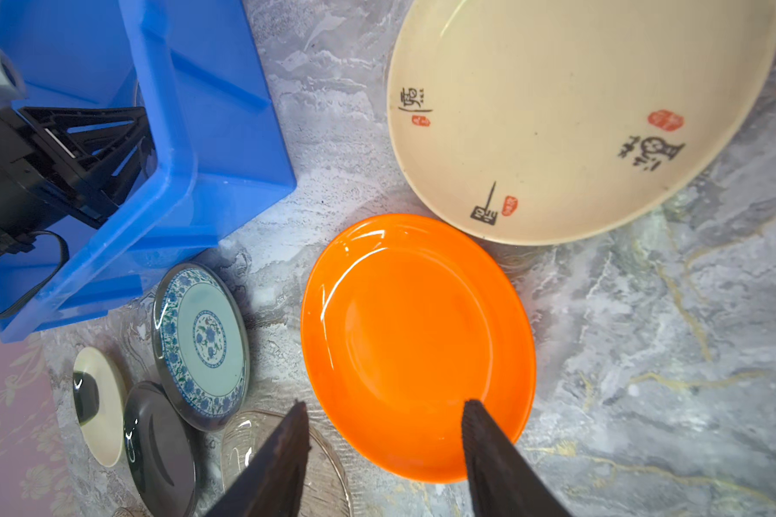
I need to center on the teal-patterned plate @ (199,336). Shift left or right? Left.
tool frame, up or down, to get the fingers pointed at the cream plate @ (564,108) Up.
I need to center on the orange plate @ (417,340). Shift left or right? Right.
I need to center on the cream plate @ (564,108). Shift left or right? Right.
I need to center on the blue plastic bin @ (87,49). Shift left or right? Left.
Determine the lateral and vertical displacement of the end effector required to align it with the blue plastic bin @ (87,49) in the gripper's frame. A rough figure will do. 30 centimeters to the left, 13 centimeters up.
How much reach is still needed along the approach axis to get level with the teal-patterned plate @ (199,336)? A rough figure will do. About 17 centimeters.
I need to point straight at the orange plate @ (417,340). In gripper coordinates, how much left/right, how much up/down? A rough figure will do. 2 centimeters to the right, 4 centimeters down.
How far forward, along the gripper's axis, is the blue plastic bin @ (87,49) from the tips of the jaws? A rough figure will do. About 28 centimeters.
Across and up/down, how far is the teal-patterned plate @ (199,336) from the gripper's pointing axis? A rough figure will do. 19 centimeters to the left, 12 centimeters down.
